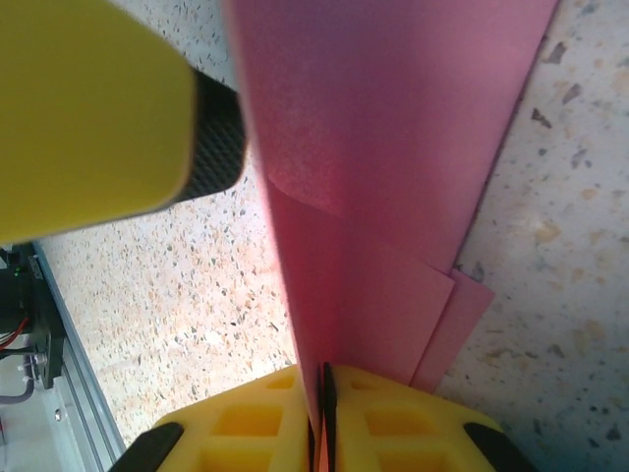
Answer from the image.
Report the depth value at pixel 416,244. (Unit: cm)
About 8 cm
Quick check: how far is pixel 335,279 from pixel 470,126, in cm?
About 4 cm
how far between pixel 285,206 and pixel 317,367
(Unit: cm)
About 4 cm
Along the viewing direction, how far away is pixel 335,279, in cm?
About 9 cm
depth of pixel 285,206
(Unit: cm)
About 9 cm
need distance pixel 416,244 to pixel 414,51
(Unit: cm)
About 4 cm
